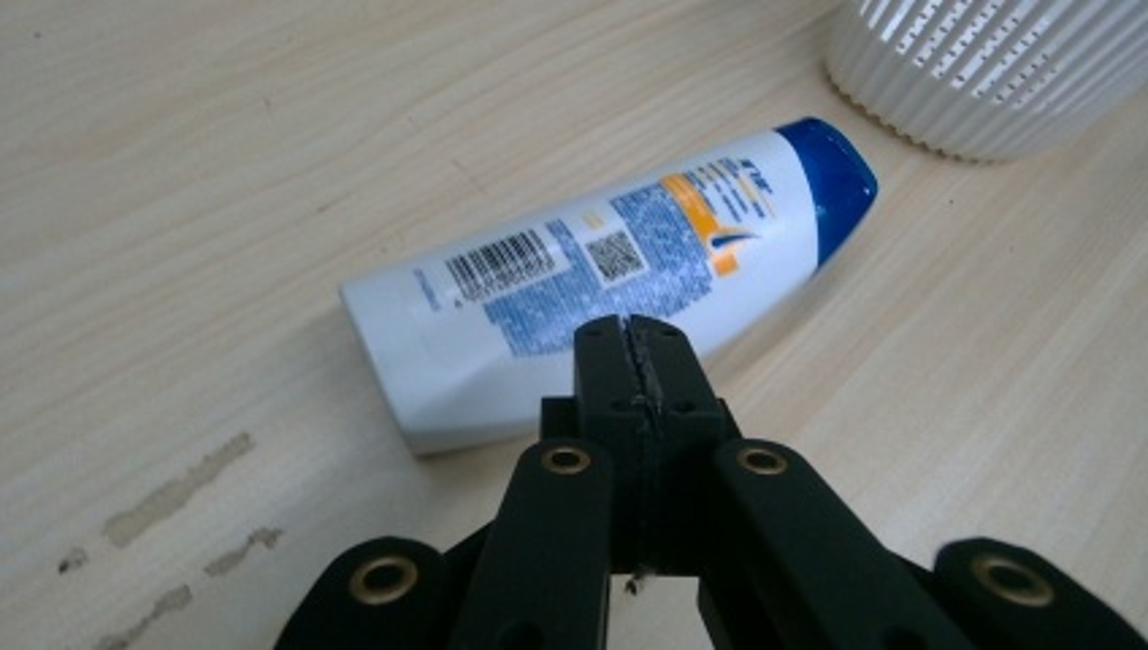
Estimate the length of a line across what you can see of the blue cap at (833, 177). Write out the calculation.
Actual size ~ 3.8 cm
Edge pixels: (816, 121), (850, 230)
Size in pixels = sqrt((850 - 816)**2 + (230 - 121)**2) = 114 px
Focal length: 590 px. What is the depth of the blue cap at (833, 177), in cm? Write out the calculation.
Depth = focal length * actual size / size in pixels = 590 * 3.8 / 114 = 19.7 cm
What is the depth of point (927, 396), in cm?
19.6
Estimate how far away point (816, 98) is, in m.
0.25
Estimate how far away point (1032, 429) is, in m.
0.20
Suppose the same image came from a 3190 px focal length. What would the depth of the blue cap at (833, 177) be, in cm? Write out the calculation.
Depth = focal length * actual size / size in pixels = 3190 * 3.8 / 114 = 106.3 cm
